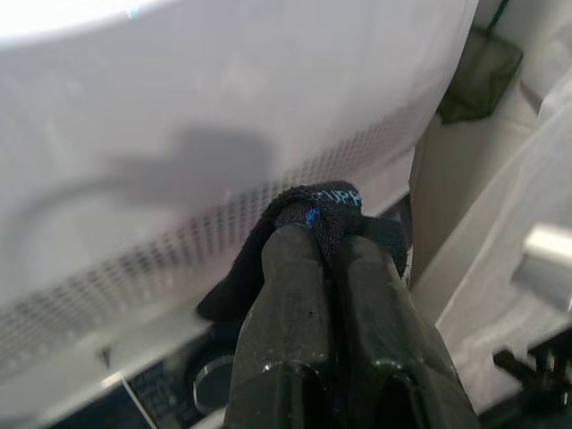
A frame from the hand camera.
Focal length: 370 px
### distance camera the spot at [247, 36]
Around 12.8 centimetres

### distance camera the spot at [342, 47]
Around 16.3 centimetres

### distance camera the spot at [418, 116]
Around 26.5 centimetres

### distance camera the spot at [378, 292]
Around 6.5 centimetres

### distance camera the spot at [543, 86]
Around 31.2 centimetres

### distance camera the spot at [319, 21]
Around 14.6 centimetres

